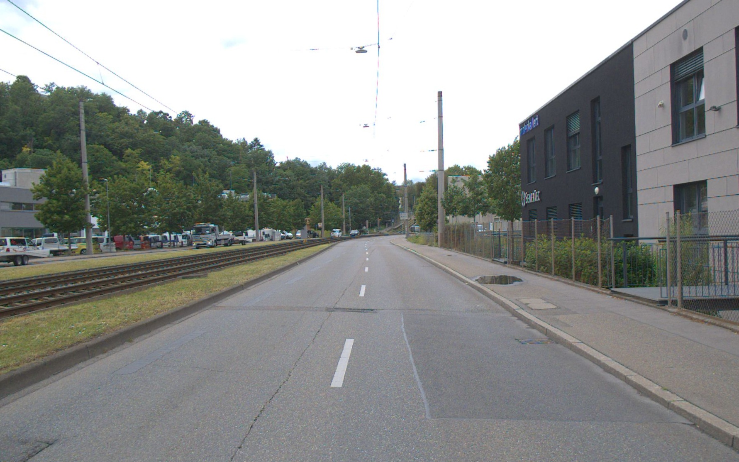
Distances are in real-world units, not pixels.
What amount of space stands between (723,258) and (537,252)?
558 cm

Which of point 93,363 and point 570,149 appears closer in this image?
point 93,363

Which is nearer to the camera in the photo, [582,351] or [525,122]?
[582,351]

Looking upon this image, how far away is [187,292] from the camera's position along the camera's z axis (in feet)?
51.9

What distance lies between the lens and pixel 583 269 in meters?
20.8

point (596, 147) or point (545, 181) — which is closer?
point (596, 147)

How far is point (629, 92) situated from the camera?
2313 cm

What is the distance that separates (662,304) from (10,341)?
33.7 feet

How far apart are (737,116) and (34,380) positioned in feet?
53.0

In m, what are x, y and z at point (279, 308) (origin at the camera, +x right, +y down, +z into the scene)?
(-1.77, 1.45, 13.26)

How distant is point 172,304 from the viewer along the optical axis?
1296 centimetres

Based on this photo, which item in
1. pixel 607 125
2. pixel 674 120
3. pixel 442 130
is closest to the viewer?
pixel 674 120

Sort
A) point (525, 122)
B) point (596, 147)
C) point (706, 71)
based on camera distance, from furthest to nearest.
point (525, 122)
point (596, 147)
point (706, 71)

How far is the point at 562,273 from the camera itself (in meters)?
20.8

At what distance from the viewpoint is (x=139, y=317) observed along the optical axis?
10.9 m

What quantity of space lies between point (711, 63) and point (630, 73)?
5.74 m

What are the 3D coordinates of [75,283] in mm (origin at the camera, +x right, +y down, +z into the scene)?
(-9507, 1612, 21796)

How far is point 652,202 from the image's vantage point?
70.6 ft

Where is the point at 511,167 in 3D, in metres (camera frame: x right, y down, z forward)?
(11.90, -5.05, 56.11)

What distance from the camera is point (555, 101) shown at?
32468mm

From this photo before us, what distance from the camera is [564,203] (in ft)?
103

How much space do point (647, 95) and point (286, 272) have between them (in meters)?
13.6

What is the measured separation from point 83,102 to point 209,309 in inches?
2028
